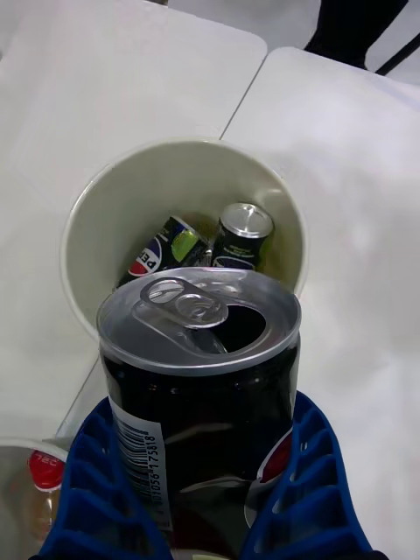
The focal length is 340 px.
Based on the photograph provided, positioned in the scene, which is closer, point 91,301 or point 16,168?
point 91,301

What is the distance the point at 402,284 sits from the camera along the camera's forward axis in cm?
49.7

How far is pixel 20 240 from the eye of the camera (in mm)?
536

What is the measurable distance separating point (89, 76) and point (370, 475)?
2.524ft

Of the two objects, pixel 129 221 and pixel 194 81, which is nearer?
pixel 129 221

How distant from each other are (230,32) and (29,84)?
379 millimetres

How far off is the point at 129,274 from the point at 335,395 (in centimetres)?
31.7

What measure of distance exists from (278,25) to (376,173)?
1625 millimetres

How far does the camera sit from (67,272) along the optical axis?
0.937 ft

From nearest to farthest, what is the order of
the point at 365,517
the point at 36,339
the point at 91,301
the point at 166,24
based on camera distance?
the point at 91,301 < the point at 365,517 < the point at 36,339 < the point at 166,24

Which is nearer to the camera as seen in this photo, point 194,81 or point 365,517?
point 365,517

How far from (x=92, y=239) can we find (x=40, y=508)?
25.1 centimetres

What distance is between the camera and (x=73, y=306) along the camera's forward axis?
274 millimetres

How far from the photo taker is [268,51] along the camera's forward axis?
0.611 m

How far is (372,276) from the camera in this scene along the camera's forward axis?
0.501 metres

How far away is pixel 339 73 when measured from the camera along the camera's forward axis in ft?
1.939

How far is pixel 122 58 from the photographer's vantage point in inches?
24.53

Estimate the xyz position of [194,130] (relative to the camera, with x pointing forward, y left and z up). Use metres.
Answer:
(0.574, 0.024, 0.253)

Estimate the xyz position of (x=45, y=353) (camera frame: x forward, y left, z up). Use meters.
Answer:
(0.487, 0.233, -0.101)

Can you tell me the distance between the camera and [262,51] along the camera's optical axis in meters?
0.611

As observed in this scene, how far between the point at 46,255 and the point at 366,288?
48.1 centimetres

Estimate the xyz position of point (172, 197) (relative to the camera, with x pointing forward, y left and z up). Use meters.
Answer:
(0.383, 0.040, 0.094)

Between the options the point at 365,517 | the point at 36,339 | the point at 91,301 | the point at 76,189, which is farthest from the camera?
the point at 76,189
